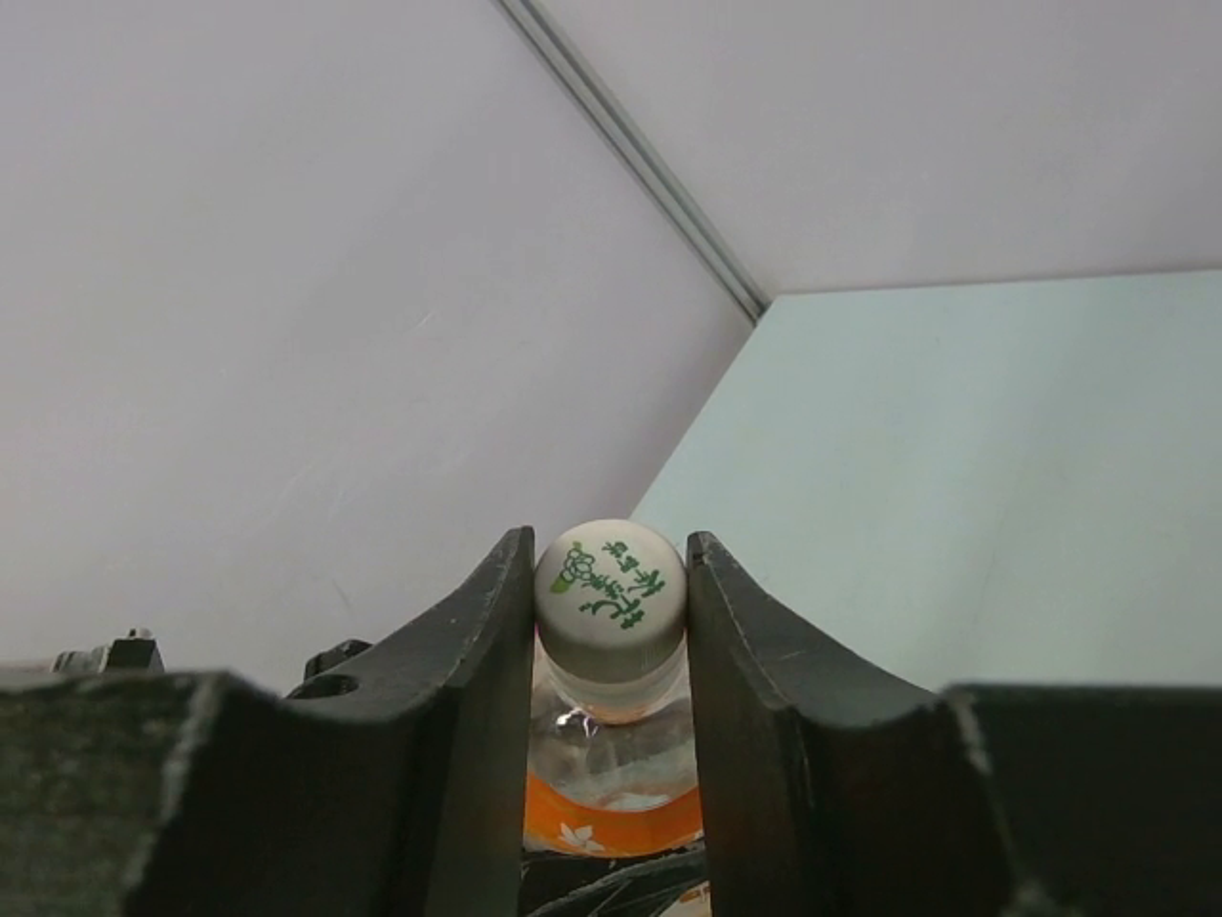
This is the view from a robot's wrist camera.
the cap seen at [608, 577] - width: 2.1 centimeters
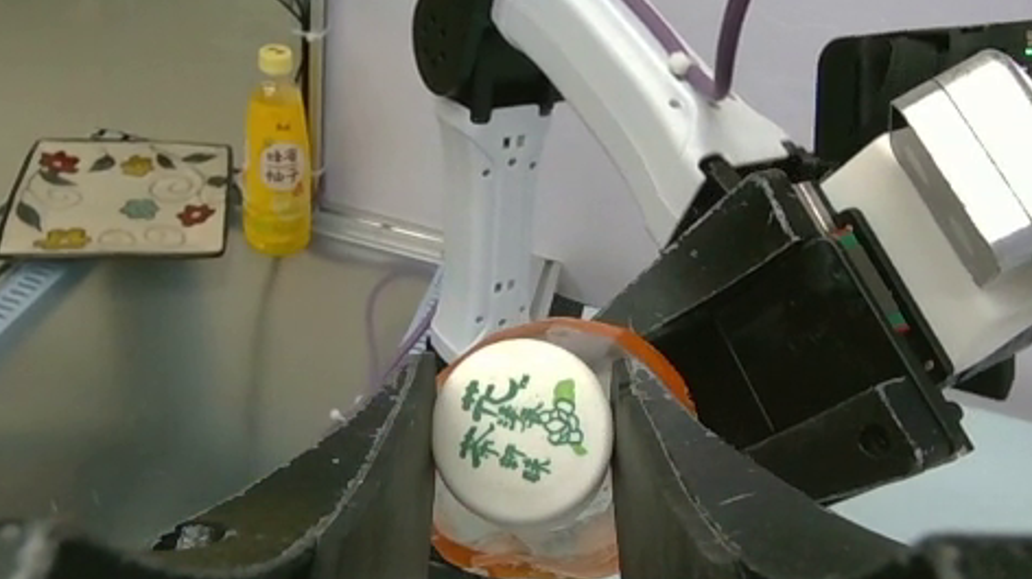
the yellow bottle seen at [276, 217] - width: 6.0 centimeters
